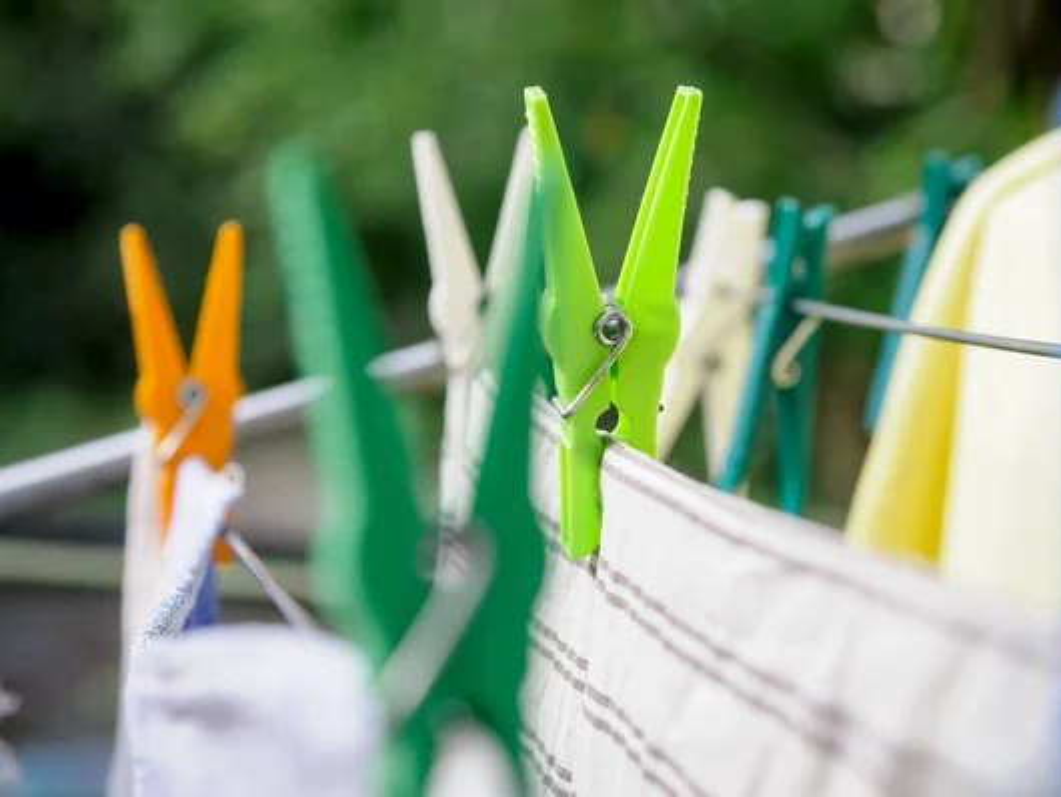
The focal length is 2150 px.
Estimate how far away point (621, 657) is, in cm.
30.5
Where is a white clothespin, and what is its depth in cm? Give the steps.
Location: (465, 285)
Edges: (437, 137), (449, 521)
Size in the image = sqrt((449 - 437)^2 + (521 - 137)^2) = 384 px
Actual size: about 7.1 cm
Distance = focal length * actual size / size in the image = 2150 * 7.1 / 384 = 39.8 cm
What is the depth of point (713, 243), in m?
0.446
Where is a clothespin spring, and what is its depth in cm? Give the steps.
Location: (613, 341)
Edges: (567, 417), (623, 313)
Size in the image = sqrt((623 - 567)^2 + (417 - 313)^2) = 118 px
Actual size: about 1.7 cm
Distance = focal length * actual size / size in the image = 2150 * 1.7 / 118 = 31.0 cm
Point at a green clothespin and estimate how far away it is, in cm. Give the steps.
Location: (353, 437)
Edges: (293, 149), (413, 791)
Size in the image = sqrt((413 - 293)^2 + (791 - 149)^2) = 653 px
Actual size: about 7.5 cm
Distance = focal length * actual size / size in the image = 2150 * 7.5 / 653 = 24.7 cm
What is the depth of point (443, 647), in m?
0.250
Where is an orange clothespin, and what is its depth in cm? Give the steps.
Location: (165, 367)
Edges: (221, 227), (221, 559)
Size in the image = 559 - 227 = 332 px
Actual size: about 6.3 cm
Distance = focal length * actual size / size in the image = 2150 * 6.3 / 332 = 40.8 cm
